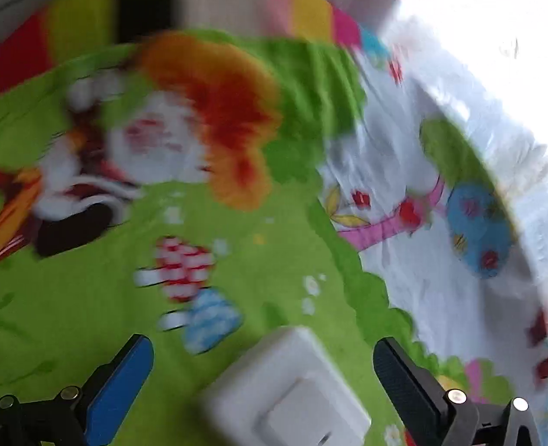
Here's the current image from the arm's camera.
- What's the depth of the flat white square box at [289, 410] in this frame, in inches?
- Roughly 3.8 inches from the viewpoint.
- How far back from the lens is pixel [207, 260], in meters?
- Maybe 0.147 meters.
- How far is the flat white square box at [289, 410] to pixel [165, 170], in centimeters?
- Around 15.4 centimeters.
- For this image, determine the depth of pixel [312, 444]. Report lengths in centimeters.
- Its depth is about 9.4 centimeters.
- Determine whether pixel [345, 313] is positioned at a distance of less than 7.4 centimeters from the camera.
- nope
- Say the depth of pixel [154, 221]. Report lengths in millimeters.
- Pixel [154, 221] sits about 147 millimeters away.
